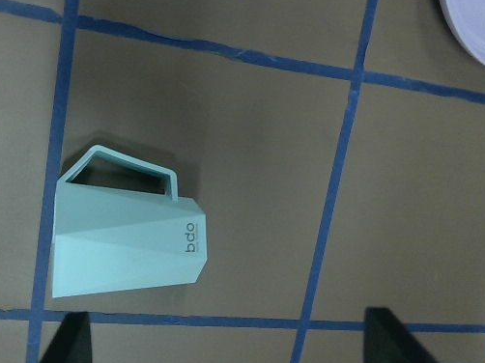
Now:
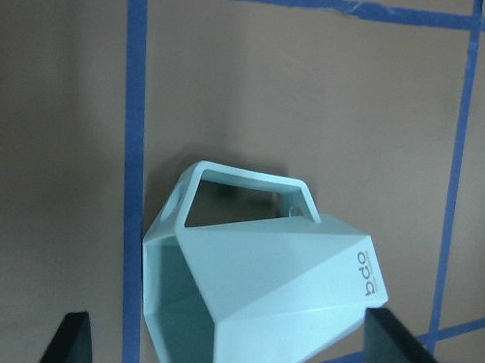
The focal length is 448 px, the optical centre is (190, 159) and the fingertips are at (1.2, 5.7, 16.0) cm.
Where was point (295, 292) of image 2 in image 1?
[124, 234]
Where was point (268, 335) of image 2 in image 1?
[97, 254]
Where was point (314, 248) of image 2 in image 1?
[149, 211]
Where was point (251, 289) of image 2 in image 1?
[91, 224]
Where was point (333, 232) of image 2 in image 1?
[177, 207]
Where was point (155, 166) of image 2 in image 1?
[70, 143]
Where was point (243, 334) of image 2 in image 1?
[79, 249]
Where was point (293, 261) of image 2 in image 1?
[131, 216]
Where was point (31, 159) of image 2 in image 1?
out of view
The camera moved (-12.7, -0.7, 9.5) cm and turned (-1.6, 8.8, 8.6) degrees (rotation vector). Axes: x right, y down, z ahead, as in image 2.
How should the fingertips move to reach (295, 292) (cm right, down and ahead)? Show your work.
Match in image 1: (124, 234)
Lens distortion: small
Corrected for the turn = (124, 234) rotated by (1.6, -8.8, -8.6) degrees = (64, 238)
Disparity in x = 64 - 295 = -231 px
Pixels from centre = 64 - 190 = -126 px
Depth = (focal length * move right - pixels from centre * move ahead) / disparity = (448 * (-12.7) - (-126) * 9.5) / (-231) = (-5689.6 - (-1197)) / (-231) = -4492.6 / (-231) = 19.4 cm
Right of the camera = (x - centre x) * depth / focal length = (295 - 190) * 19.4 / 448 = 4.5 cm
Down from the camera = (y - centre y) * depth / focal length = (292 - 159) * 19.4 / 448 = 5.8 cm
Offset = (right, down, depth) - fingertips = (4.5, 5.8, 19.4) - (1.2, 5.7, 16.0) = (3.3, 0.1, 3.4) cm
Would the fingertips close on that exact spot? no
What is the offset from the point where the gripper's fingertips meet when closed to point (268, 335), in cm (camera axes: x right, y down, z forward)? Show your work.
Match in image 1: (97, 254)
Lens distortion: small
Corrected for the turn = (97, 254) rotated by (1.6, -8.8, -8.6) degrees = (39, 263)
Disparity in x = 39 - 268 = -229 px
Pixels from centre = 39 - 190 = -151 px
Depth = (focal length * move right - pixels from centre * move ahead) / disparity = (448 * (-12.7) - (-151) * 9.5) / (-229) = (-5689.6 - (-1434.5)) / (-229) = -4255.1 / (-229) = 18.6 cm
Right of the camera = (x - centre x) * depth / focal length = (268 - 190) * 18.6 / 448 = 3.2 cm
Down from the camera = (y - centre y) * depth / focal length = (335 - 159) * 18.6 / 448 = 7.3 cm
Offset = (right, down, depth) - fingertips = (3.2, 7.3, 18.6) - (1.2, 5.7, 16.0) = (2.0, 1.6, 2.6) cm
Would the fingertips close on that exact spot? no
